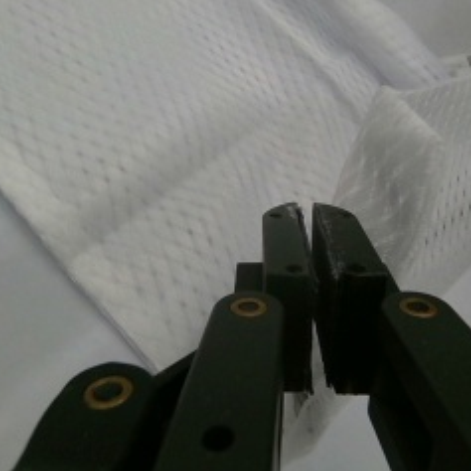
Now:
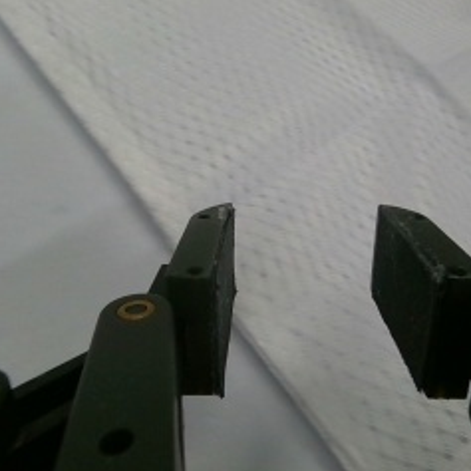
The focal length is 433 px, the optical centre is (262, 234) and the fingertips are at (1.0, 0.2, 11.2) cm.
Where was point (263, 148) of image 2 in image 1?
[160, 156]
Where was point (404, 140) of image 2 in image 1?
[302, 147]
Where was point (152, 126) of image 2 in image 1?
[36, 136]
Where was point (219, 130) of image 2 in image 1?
[113, 138]
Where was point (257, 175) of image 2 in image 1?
[155, 187]
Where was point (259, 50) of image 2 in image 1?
[155, 48]
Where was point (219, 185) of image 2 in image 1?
[114, 200]
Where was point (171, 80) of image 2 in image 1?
[57, 83]
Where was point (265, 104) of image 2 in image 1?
[162, 108]
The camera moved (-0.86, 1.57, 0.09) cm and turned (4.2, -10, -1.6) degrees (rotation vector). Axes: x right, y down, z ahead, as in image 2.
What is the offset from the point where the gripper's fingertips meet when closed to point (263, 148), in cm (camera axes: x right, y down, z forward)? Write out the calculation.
Match in image 1: (160, 156)
Lens distortion: small
With the camera's turn undone = (160, 156) rotated by (-4.2, 10, 1.6) degrees = (240, 188)
Parallax in y = 188 − 148 = 40 px
Pixels from centre = 188 − 234 = -46 px
Depth = (focal length × move down − pixels from centre × move ahead) / parallax = (433 × 1.57 − (-46) × 0.09) / 40 = (679.81 − (-4.14)) / 40 = 683.95 / 40 = 17.1 cm
Right of the camera = (x − centre x) × depth / focal length = (263 − 262) × 17.1 / 433 = 0.0 cm
Down from the camera = (y − centre y) × depth / focal length = (148 − 234) × 17.1 / 433 = -3.4 cm
From the fingertips = (right, down, depth) − fingertips = (0.0, -3.4, 17.1) − (1.0, 0.2, 11.2) = (-1.0, -3.6, 5.9) cm
Would the fingertips close on that exact spot? no
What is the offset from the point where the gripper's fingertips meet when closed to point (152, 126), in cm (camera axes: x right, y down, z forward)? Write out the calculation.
Match in image 1: (36, 136)
Lens distortion: small
With the camera's turn undone = (36, 136) rotated by (-4.2, 10, 1.6) degrees = (129, 170)
Parallax in y = 170 − 126 = 44 px
Pixels from centre = 170 − 234 = -64 px
Depth = (focal length × move down − pixels from centre × move ahead) / parallax = (433 × 1.57 − (-64) × 0.09) / 44 = (679.81 − (-5.76)) / 44 = 685.57 / 44 = 15.6 cm
Right of the camera = (x − centre x) × depth / focal length = (152 − 262) × 15.6 / 433 = -4.0 cm
Down from the camera = (y − centre y) × depth / focal length = (126 − 234) × 15.6 / 433 = -3.9 cm
From the fingertips = (right, down, depth) − fingertips = (-4.0, -3.9, 15.6) − (1.0, 0.2, 11.2) = (-5.0, -4.1, 4.4) cm
Would the fingertips close on that exact spot? no
